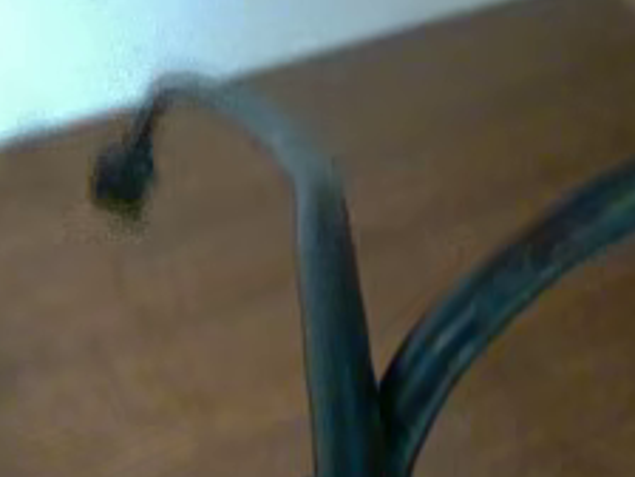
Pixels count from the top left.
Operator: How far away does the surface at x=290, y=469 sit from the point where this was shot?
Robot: 10.3 in
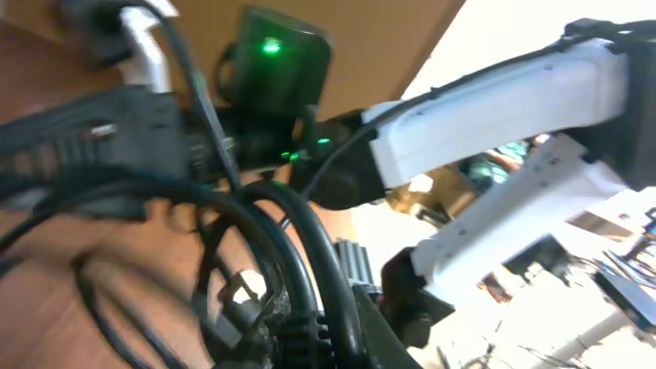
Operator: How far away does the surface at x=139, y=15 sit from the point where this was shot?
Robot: 7.8 in
